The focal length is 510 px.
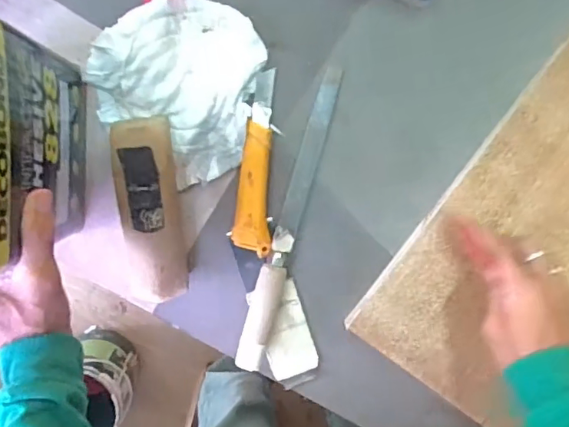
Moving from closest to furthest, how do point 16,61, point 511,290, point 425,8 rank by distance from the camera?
point 16,61
point 511,290
point 425,8

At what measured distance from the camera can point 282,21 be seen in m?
0.495

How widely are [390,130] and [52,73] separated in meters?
0.323

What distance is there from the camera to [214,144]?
1.687 feet

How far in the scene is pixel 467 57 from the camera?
0.525 m

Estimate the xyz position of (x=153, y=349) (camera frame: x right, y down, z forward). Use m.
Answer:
(-0.321, 0.333, 1.261)

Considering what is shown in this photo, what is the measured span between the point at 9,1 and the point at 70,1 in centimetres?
5.3

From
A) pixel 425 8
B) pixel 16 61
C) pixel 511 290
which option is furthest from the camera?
pixel 425 8

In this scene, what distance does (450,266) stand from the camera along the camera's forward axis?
537 millimetres

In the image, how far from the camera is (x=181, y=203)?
1.704 feet

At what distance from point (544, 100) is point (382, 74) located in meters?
0.169

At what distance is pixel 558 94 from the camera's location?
52.6 centimetres

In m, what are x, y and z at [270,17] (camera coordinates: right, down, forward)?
(-0.013, -0.188, 0.492)

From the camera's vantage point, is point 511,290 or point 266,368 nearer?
point 511,290

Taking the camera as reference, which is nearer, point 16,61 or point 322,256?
point 16,61

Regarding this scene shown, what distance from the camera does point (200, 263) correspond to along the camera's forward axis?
1.746ft

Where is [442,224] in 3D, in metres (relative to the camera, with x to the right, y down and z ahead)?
(0.163, 0.012, 0.530)

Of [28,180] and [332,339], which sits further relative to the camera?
[332,339]

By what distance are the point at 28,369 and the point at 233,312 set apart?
223 mm

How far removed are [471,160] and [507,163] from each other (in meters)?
0.038

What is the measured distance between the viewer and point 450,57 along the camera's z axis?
1.722 feet

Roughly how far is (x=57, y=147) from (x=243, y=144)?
17.2 centimetres

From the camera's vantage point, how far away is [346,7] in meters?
0.501
